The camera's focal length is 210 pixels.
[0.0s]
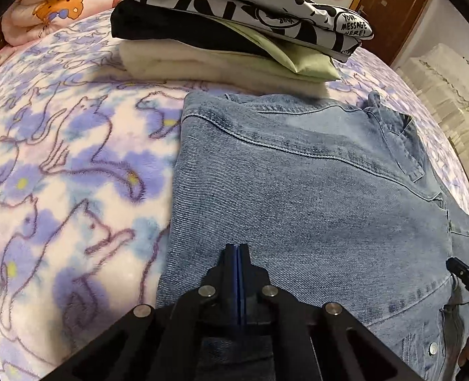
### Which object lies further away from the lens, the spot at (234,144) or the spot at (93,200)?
The spot at (234,144)

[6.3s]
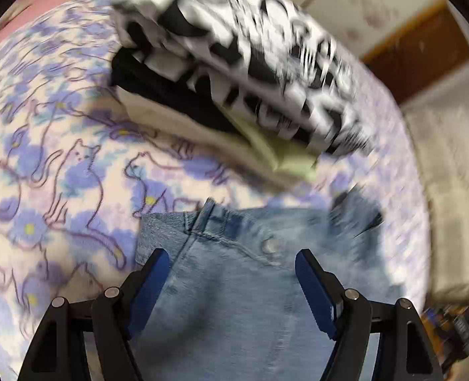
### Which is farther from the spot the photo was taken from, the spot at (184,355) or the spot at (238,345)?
The spot at (238,345)

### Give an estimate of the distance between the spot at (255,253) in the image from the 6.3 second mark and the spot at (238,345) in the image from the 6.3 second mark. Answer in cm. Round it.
11 centimetres

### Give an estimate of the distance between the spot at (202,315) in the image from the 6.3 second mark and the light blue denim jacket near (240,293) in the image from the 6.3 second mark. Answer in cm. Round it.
5 centimetres

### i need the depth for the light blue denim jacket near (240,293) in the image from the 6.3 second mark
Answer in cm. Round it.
20 centimetres

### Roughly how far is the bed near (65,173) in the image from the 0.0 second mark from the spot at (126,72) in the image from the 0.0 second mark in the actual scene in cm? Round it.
16 centimetres

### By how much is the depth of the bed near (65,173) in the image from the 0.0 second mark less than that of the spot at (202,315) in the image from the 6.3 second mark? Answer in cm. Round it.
6 centimetres

